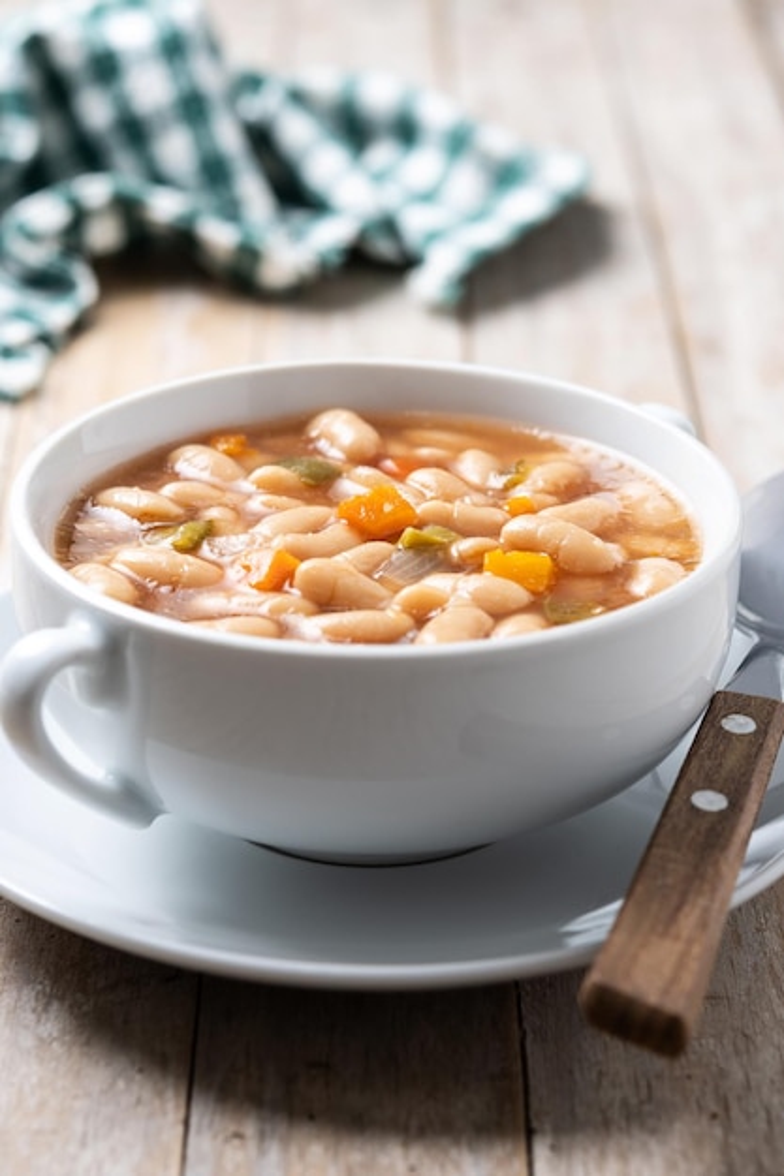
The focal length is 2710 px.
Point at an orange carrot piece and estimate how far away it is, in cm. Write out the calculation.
Position in the image: (378, 511)
Endpoints: (337, 511), (416, 513)
Size in pixels = sqrt((416 - 337)^2 + (513 - 511)^2) = 79 px
Physical size ≈ 1.4 cm
Depth = focal length * physical size / size in pixels = 2710 * 1.4 / 79 = 48.0 cm
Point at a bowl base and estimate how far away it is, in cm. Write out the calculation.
Position in the image: (369, 857)
Endpoints: (250, 844), (486, 848)
Size in pixels = sqrt((486 - 250)^2 + (848 - 844)^2) = 236 px
Physical size ≈ 4.0 cm
Depth = focal length * physical size / size in pixels = 2710 * 4.0 / 236 = 45.9 cm
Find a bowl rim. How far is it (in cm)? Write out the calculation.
Position in the image: (367, 650)
Endpoints: (12, 515), (739, 532)
Size in pixels = sqrt((739 - 12)^2 + (532 - 515)^2) = 727 px
Physical size ≈ 11.9 cm
Depth = focal length * physical size / size in pixels = 2710 * 11.9 / 727 = 44.4 cm
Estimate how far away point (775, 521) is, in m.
0.549
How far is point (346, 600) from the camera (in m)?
0.464
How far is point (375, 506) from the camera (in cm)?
49.4
